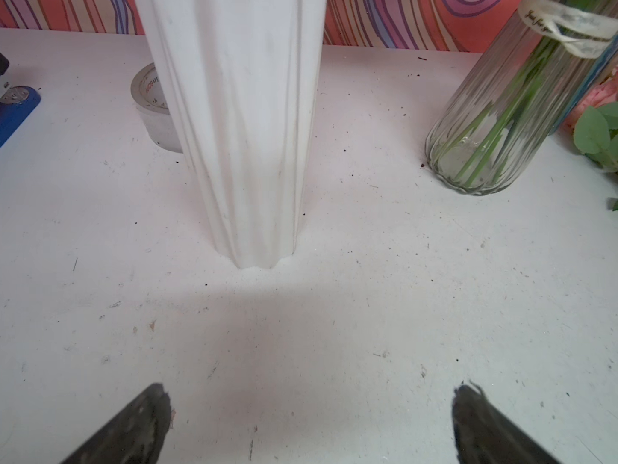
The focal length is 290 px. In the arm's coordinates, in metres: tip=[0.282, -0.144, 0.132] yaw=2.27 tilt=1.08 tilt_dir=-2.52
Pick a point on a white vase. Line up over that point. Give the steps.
White vase: at (243, 119)
Going straight down, the gripper lands at: (282, 426)
Offset right in the picture ≈ -0.031 m
Offset up in the picture ≈ 0.100 m
Picture right, in the arm's axes = (cos(yaw), sin(yaw)) = (cos(2.27), sin(2.27)) = (-0.644, 0.765)
Picture up, in the arm's axes = (-sin(yaw), cos(yaw)) = (-0.765, -0.644)
Move = offset right × picture right + offset up × picture up = -0.031 × (-0.644, 0.765) + 0.100 × (-0.765, -0.644) = (-0.057, -0.088) m
New position = tip + move = (0.282, -0.144) + (-0.057, -0.088) = (0.225, -0.232) m
Length of the move = √((-0.057)² + (-0.088)²) = 0.105 m
Lined up to begin with (within 0.02 m)? 0.105 ≥ 0.02, so no
